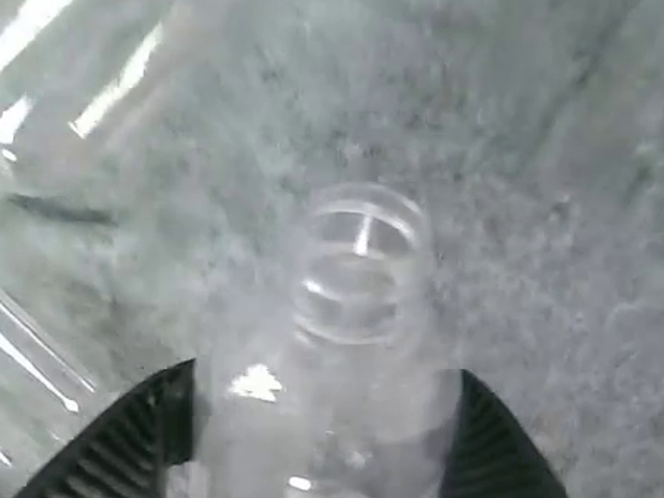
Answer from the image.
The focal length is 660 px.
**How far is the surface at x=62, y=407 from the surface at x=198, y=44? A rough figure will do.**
around 0.12 meters

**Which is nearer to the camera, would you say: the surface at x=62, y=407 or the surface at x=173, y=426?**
the surface at x=173, y=426

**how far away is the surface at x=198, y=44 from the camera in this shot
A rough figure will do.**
around 0.18 meters

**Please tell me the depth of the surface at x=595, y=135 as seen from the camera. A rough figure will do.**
around 0.18 meters

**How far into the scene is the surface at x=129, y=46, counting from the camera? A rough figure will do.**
around 0.17 meters

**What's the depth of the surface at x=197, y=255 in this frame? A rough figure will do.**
around 0.19 meters

